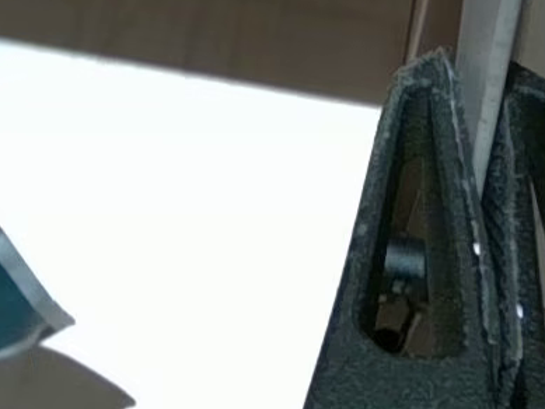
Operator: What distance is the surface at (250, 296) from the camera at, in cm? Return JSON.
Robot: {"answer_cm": 35.1}
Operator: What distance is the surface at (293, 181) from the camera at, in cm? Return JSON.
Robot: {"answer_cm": 36.9}
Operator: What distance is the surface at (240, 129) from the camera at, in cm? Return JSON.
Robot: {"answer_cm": 38.0}
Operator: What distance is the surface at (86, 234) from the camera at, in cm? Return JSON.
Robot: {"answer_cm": 36.7}
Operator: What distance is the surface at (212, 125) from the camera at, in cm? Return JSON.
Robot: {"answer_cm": 38.2}
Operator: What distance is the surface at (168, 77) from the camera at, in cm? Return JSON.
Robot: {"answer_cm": 39.4}
